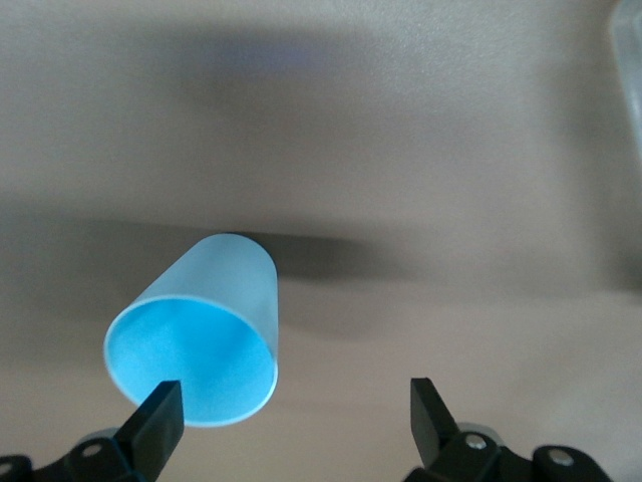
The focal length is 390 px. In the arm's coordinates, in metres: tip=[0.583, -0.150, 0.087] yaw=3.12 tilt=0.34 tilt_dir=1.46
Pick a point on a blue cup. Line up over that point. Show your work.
Blue cup: at (195, 345)
Spot straight below the gripper: (309, 276)
Offset right in the picture ≈ -0.064 m
Offset up in the picture ≈ -0.023 m
Picture right, in the arm's axes = (cos(yaw), sin(yaw)) = (cos(3.12), sin(3.12)) = (-1.000, 0.022)
Picture up, in the arm's axes = (-sin(yaw), cos(yaw)) = (-0.022, -1.000)
Move = offset right · picture right + offset up · picture up = -0.064 · (-1.000, 0.022) + (-0.023) · (-0.022, -1.000) = (0.065, 0.022) m
Target = tip + move = (0.583, -0.150) + (0.065, 0.022) = (0.648, -0.128) m
Length of the move = √(0.065² + 0.022²) = 0.069 m
Lined up before moving (within 0.02 m)? 0.069 ≥ 0.02, so no
